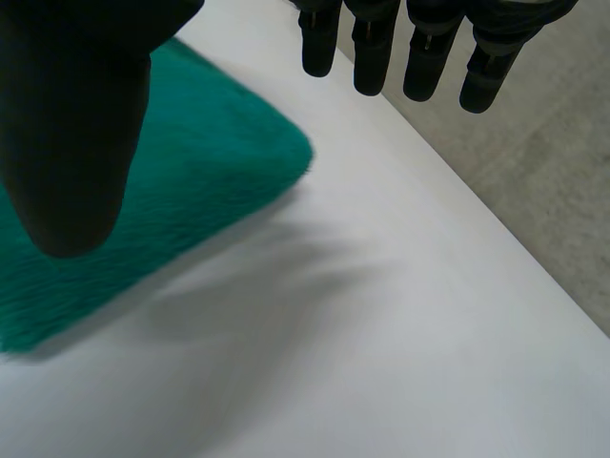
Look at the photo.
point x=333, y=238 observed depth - 11.2 inches
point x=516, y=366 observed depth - 11.9 inches
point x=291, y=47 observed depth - 22.8 inches
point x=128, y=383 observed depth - 5.6 inches
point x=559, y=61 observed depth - 20.4 inches
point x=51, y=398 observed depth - 5.0 inches
